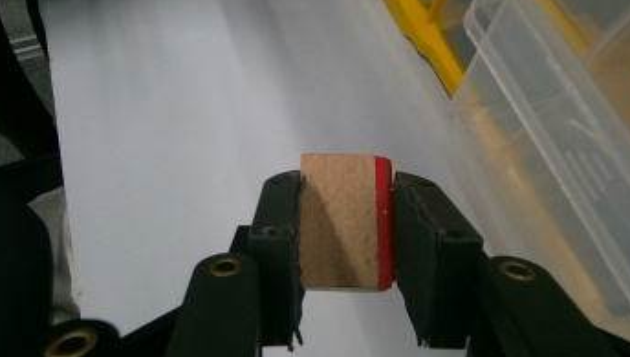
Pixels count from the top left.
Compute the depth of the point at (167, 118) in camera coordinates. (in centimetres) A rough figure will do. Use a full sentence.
Measured from the camera, the point at (167, 118) is 31 cm away.
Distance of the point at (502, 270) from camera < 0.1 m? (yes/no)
yes
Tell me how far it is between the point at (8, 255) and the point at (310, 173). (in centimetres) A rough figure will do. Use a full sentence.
Measured in 3D, the distance from the point at (8, 255) to the point at (310, 173) is 32 cm.
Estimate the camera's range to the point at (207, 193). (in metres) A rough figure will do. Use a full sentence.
In camera coordinates, the point at (207, 193) has a depth of 0.29 m.
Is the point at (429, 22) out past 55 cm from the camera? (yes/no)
no
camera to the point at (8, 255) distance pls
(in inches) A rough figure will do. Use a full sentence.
The camera sees the point at (8, 255) at a depth of 12 in.
